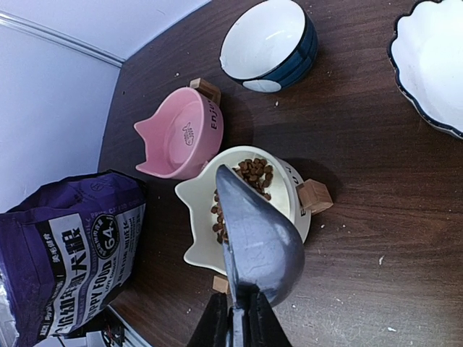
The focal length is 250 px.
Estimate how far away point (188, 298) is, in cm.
32.2
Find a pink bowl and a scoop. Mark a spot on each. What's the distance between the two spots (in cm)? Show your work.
Pink bowl: at (182, 135), depth ≈ 35.1 cm
Scoop: at (264, 249), depth ≈ 9.3 cm
Gap across the image ≈ 12.1 cm
Depth gap = 35.1 - 9.3 = 25.8 cm
Total distance = sqrt(gap across the image^2 + depth gap^2) = sqrt(12.1^2 + 25.8^2) = 28.5 cm
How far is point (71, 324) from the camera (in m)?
0.249
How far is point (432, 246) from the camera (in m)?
0.154
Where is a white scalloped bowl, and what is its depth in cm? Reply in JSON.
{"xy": [425, 52], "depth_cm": 16.4}
